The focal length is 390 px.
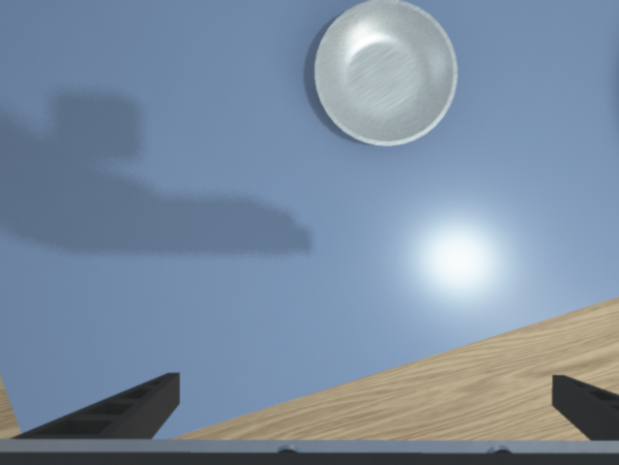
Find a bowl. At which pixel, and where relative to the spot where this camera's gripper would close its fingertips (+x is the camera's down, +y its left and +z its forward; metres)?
(386, 72), offset (-0.164, -0.041, 0.171)

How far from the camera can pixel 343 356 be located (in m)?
0.299

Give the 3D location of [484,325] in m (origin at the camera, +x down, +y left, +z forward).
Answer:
(0.073, -0.138, 0.293)

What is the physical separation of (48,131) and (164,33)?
0.363 ft

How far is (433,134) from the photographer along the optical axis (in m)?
0.287

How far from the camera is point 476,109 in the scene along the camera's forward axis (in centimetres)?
28.4

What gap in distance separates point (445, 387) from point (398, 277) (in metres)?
0.097

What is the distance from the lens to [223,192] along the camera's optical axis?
296 mm

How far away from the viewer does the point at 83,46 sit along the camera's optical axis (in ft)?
0.968

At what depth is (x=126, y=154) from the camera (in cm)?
29.8

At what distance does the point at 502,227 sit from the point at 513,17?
158mm

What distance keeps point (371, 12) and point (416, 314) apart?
223mm

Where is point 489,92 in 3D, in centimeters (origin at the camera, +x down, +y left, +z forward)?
(-10.6, -13.8, 28.3)

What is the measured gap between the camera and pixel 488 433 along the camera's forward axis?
11.79 inches

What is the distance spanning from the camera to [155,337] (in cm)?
30.5
